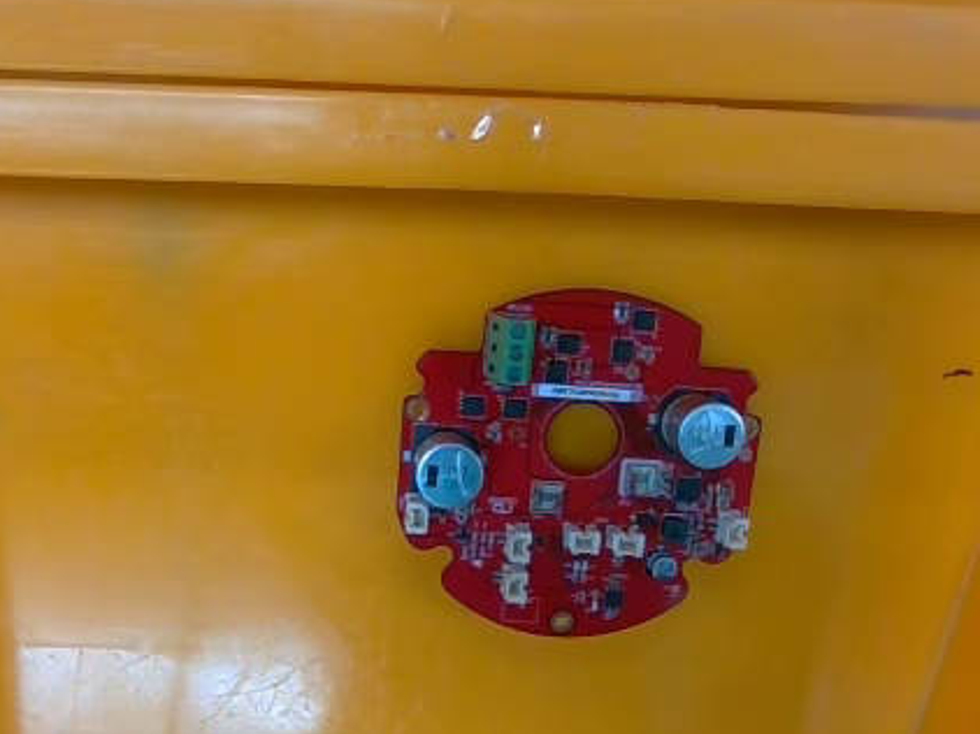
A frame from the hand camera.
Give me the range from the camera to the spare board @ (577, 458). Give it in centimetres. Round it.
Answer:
23 centimetres
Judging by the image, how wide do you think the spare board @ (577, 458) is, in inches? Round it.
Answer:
4 inches
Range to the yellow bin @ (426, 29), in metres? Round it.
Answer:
0.14 metres
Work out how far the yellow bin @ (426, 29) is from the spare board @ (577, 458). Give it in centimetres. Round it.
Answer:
12 centimetres
